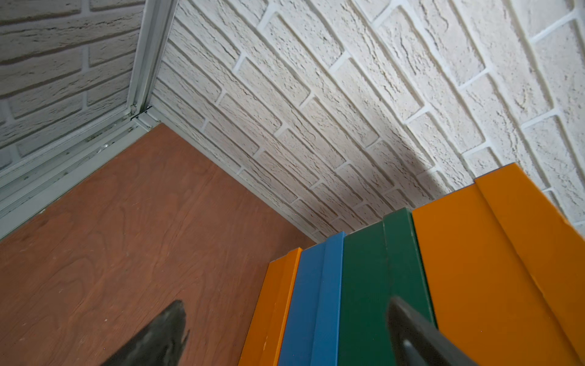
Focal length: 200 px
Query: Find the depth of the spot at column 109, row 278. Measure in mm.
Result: about 331 millimeters
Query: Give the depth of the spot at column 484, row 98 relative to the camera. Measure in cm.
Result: about 36.6 centimeters
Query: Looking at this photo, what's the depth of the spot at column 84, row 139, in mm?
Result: about 413 millimeters
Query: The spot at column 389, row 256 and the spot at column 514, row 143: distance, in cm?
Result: about 36.7 centimeters
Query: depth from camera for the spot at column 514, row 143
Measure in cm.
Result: about 39.9 centimeters
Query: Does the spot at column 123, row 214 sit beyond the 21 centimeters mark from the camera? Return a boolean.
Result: true
